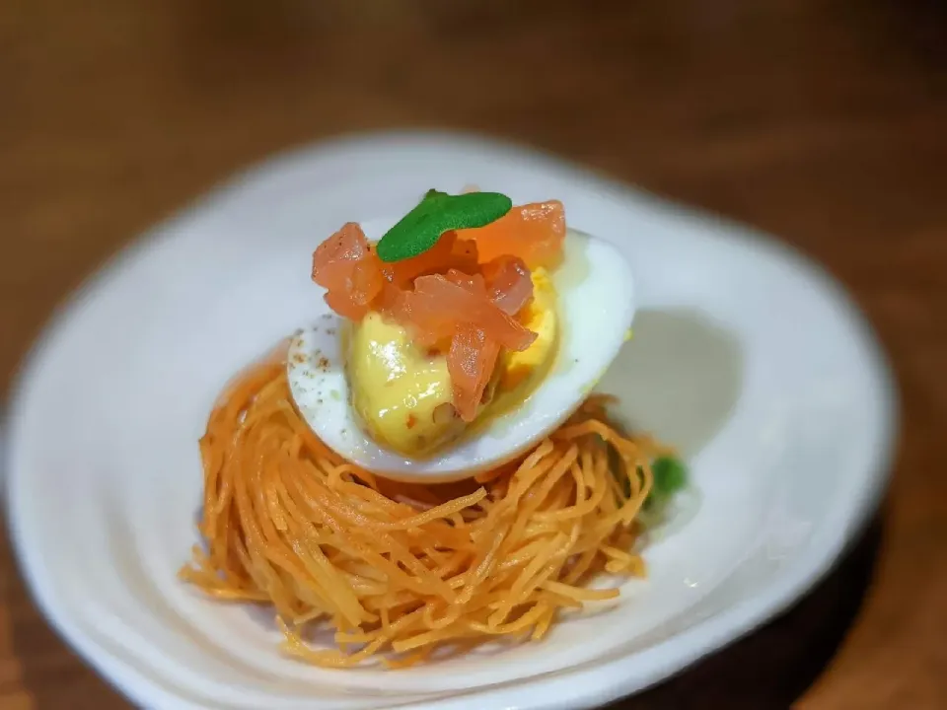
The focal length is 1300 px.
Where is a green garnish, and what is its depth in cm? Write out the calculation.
Position in the image: (439, 221)
Edges: (376, 248), (505, 195)
Size in the image = √((505 - 376)² + (248 - 195)²) = 139 px
Real size ≈ 2.1 cm
Depth = focal length × real size / size in the image = 1300 × 2.1 / 139 = 19.6 cm
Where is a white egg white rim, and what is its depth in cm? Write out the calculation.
Position in the image: (506, 427)
Edges: (314, 430), (630, 323)
Size in the image = √((630 - 314)² + (430 - 323)²) = 334 px
Real size ≈ 5.4 cm
Depth = focal length × real size / size in the image = 1300 × 5.4 / 334 = 21.0 cm
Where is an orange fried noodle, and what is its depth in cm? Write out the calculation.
Position in the image: (409, 531)
Edges: (200, 523), (630, 542)
Size in the image = √((630 - 200)² + (542 - 523)²) = 430 px
Real size ≈ 6.9 cm
Depth = focal length × real size / size in the image = 1300 × 6.9 / 430 = 20.9 cm
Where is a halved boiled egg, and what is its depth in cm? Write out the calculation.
Position in the image: (417, 389)
Edges: (311, 424), (633, 312)
Size in the image = √((633 - 311)² + (424 - 312)²) = 341 px
Real size ≈ 5.4 cm
Depth = focal length × real size / size in the image = 1300 × 5.4 / 341 = 20.6 cm
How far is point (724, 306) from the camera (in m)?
0.253
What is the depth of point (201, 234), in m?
0.273
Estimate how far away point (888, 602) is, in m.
0.222
